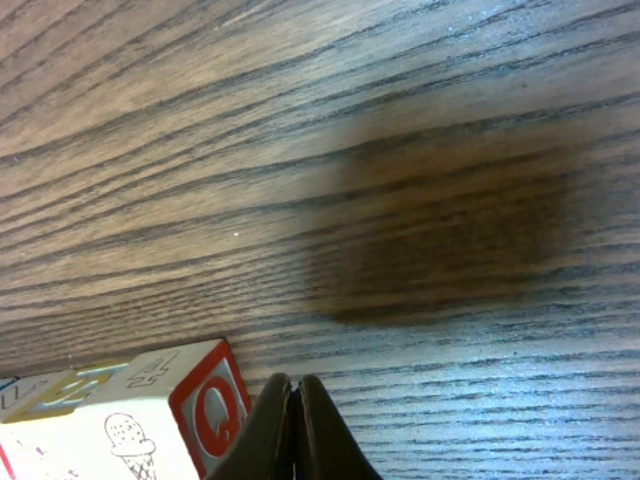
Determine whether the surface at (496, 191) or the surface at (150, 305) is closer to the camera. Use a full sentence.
Measured from the camera, the closer of the surface at (496, 191) and the surface at (150, 305) is the surface at (496, 191).

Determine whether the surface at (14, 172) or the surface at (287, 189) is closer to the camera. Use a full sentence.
Measured from the camera, the closer of the surface at (14, 172) and the surface at (287, 189) is the surface at (287, 189).

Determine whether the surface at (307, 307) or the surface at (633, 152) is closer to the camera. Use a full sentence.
Measured from the camera, the closer of the surface at (307, 307) and the surface at (633, 152) is the surface at (633, 152).

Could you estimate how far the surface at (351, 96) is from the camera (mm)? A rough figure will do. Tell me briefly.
The camera is separated from the surface at (351, 96) by 98mm.

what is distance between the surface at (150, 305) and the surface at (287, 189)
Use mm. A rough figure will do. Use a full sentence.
The Euclidean distance from the surface at (150, 305) to the surface at (287, 189) measures 56mm.

